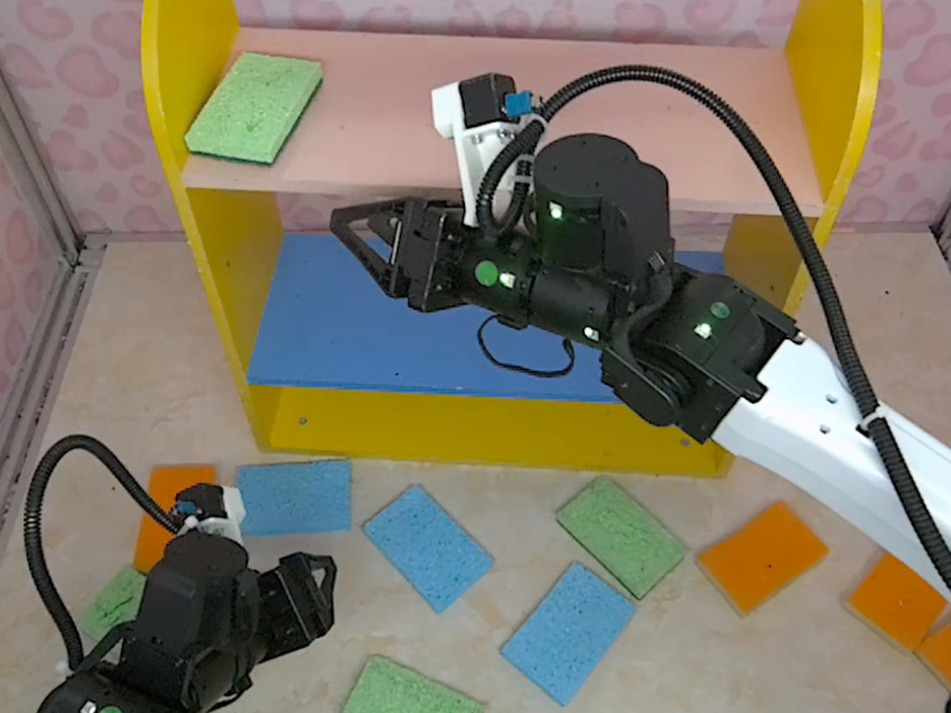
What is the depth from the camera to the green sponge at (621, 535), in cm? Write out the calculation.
Physical size: about 12.2 cm
Edges: (577, 491), (665, 579)
Size in pixels = sqrt((665 - 577)^2 + (579 - 491)^2) = 124 px
Focal length: about 920 px
Depth = focal length * physical size / size in pixels = 920 * 12.2 / 124 = 90.5 cm
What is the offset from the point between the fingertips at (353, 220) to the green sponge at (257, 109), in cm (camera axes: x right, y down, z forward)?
-8.6, -9.7, 9.0
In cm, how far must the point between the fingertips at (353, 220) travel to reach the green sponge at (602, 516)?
46.8
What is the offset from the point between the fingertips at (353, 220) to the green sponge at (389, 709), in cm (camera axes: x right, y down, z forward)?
1.0, 42.1, 19.2
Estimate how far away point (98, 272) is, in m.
1.204
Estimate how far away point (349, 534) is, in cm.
96.4
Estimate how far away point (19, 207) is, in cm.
116.2
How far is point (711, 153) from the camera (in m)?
0.573
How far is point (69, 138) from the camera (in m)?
1.149
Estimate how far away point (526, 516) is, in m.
0.975
